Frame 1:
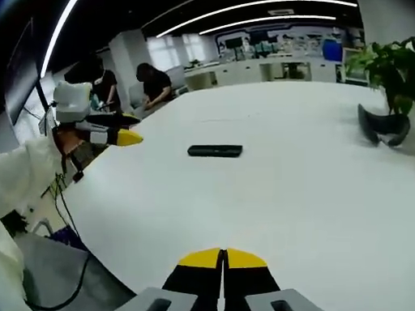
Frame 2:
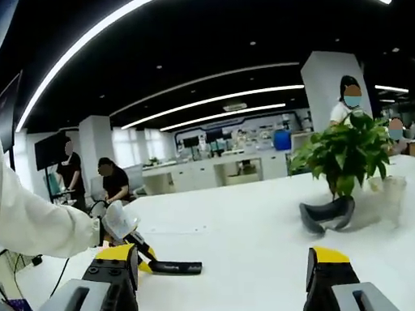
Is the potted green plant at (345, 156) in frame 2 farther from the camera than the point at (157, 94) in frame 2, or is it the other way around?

point at (157, 94) in frame 2

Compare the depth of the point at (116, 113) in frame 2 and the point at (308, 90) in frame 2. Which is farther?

point at (116, 113) in frame 2

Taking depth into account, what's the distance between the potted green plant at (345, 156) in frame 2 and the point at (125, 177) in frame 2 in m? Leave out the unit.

2.303

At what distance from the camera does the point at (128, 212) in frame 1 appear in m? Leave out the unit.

0.349

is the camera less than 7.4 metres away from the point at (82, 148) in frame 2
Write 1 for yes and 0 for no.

1

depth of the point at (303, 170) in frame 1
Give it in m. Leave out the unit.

0.305

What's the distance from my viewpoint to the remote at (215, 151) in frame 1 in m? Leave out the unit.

0.433

